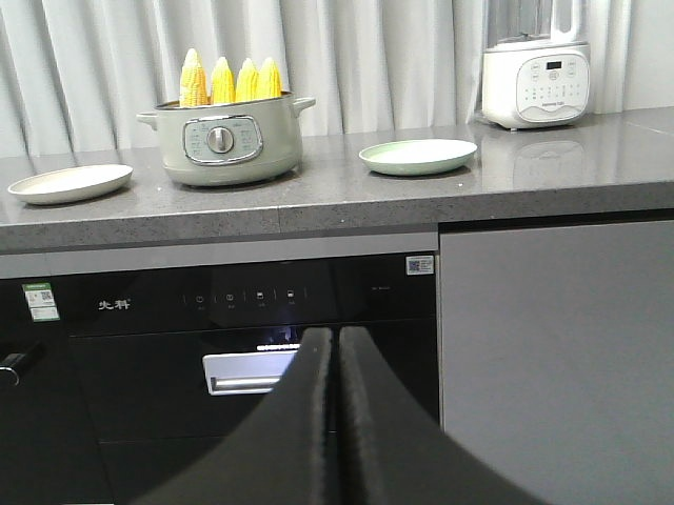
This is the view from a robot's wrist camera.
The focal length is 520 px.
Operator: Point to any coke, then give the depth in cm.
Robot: can't see any coke
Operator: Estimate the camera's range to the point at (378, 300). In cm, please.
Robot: 83.6 cm
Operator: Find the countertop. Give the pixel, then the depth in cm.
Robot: (421, 192), 77.9 cm
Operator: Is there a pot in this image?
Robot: yep
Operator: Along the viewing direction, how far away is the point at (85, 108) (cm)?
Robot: 135.9 cm
